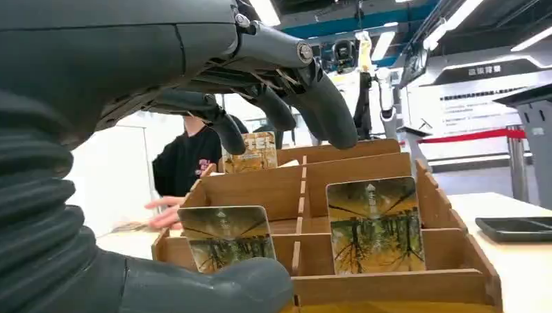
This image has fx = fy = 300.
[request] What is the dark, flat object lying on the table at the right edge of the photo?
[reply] A black tray
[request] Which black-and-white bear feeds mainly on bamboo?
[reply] The giant panda
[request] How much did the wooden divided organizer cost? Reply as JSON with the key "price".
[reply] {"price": "can't tell from the photo"}
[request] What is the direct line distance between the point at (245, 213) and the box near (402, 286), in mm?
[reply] Around 84 mm.
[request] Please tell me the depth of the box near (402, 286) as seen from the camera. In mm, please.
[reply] Around 138 mm.
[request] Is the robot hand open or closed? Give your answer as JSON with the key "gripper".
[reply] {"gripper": "open"}
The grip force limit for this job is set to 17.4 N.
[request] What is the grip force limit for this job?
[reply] 17.4 N
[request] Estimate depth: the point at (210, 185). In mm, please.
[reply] Around 272 mm.
